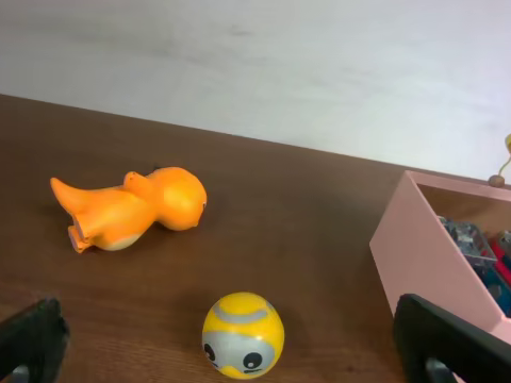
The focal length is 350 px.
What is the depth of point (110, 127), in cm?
57.5
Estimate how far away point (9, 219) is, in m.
0.352
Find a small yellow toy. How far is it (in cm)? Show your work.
Pixel: (243, 334)
Opposite edges: (202, 336), (283, 336)
Span in the image = 283 − 202 = 81 px
Real span ≈ 5.5 cm
Depth = focal length × real span ÷ span in the image = 350 × 5.5 ÷ 81 = 23.8 cm
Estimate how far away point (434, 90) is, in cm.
55.9
